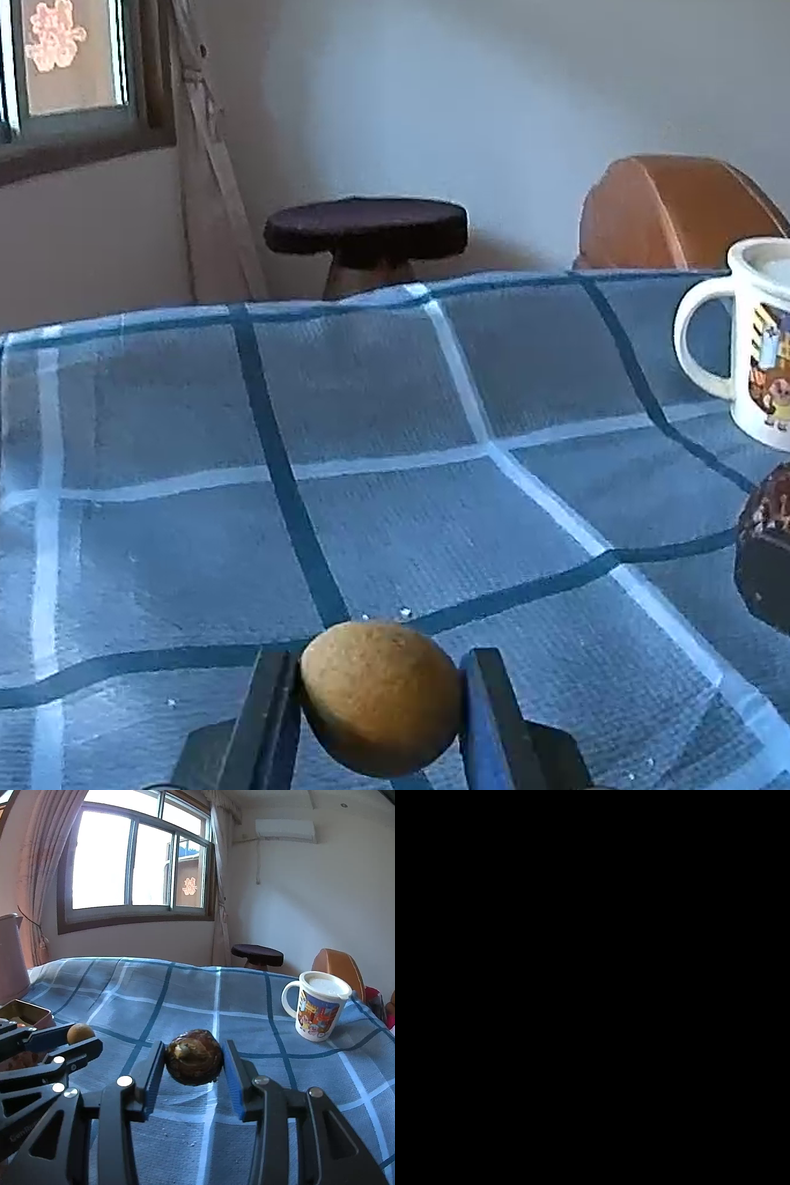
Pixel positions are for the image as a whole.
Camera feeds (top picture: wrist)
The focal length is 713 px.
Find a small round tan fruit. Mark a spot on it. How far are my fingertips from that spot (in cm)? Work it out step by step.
Where the fingertips would meet: at (368, 669), depth ≈ 13.1 cm
Small round tan fruit: at (379, 695), depth ≈ 10.4 cm
Ahead = object depth - fingertip depth = 10.4 - 13.1 = -2.7 cm
Right of the fingertips ≈ 0.2 cm
Down from the fingertips ≈ -0.3 cm
Total distance = √(ahead² + right² + down²) = √((-2.7)² + 0.2² + (-0.3)²) = 2.7 cm
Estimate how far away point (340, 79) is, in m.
2.185
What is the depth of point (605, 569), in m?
0.250
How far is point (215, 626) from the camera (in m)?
0.235
